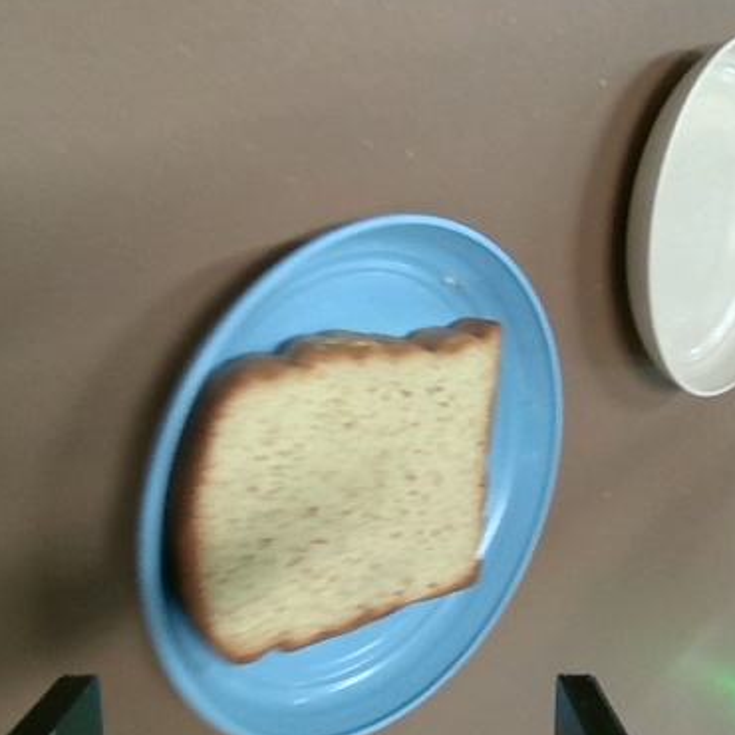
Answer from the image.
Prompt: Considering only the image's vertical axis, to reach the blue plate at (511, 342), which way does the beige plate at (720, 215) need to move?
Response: down

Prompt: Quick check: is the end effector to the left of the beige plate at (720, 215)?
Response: yes

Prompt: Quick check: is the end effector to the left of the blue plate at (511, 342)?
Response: yes

